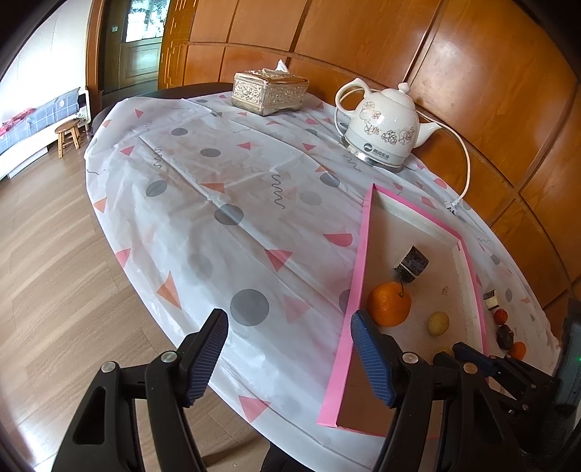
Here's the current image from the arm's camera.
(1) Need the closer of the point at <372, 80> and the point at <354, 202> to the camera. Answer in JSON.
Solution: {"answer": "point at <354, 202>"}
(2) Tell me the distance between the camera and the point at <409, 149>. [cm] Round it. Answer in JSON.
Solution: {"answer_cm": 38}
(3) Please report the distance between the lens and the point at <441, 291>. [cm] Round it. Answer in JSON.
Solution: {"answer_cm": 24}
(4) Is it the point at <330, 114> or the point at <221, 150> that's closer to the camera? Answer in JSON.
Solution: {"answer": "point at <221, 150>"}
